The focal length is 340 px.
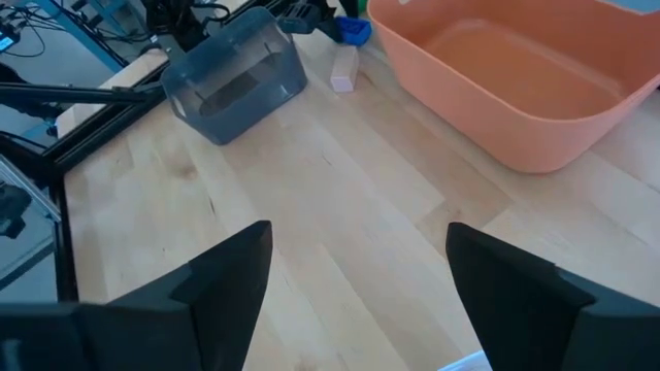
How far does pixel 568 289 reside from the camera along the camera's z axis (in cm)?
6.3

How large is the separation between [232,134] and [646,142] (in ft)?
1.577

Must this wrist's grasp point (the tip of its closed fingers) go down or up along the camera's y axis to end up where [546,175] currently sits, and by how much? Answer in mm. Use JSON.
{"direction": "up", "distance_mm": 27}

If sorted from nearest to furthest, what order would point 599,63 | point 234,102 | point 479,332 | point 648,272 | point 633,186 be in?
point 479,332 → point 648,272 → point 633,186 → point 599,63 → point 234,102

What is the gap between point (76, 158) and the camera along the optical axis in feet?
1.948

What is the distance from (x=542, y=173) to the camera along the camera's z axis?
335mm

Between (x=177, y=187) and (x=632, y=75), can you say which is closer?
(x=632, y=75)

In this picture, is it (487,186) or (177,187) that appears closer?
(487,186)

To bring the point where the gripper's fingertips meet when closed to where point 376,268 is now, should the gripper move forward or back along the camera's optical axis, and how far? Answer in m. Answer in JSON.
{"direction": "forward", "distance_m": 0.234}

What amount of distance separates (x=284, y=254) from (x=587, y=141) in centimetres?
31.1

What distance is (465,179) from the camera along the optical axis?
35.8 cm

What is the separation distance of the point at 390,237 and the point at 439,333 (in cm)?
10.2

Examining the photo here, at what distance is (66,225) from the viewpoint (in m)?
0.534

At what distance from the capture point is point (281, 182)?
435 millimetres

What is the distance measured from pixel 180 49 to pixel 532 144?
1.836ft

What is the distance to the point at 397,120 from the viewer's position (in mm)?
423

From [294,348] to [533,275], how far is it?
0.311 metres

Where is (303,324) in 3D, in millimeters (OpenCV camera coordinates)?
(-25, 144, 341)

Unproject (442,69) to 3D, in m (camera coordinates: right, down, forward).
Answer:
(0.104, -0.103, 0.298)

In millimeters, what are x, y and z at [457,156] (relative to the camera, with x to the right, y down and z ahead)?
(146, -32, 374)

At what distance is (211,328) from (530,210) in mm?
338

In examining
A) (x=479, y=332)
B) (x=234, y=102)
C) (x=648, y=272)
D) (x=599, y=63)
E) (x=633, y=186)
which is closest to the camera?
(x=479, y=332)

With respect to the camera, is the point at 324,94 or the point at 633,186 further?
the point at 324,94

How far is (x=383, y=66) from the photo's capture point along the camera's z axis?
47.4 centimetres

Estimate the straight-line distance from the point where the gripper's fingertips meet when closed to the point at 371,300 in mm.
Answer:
244

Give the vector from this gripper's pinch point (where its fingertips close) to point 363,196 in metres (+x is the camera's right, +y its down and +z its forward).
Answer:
(0.031, -0.004, 0.278)

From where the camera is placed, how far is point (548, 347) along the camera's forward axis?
6.3cm
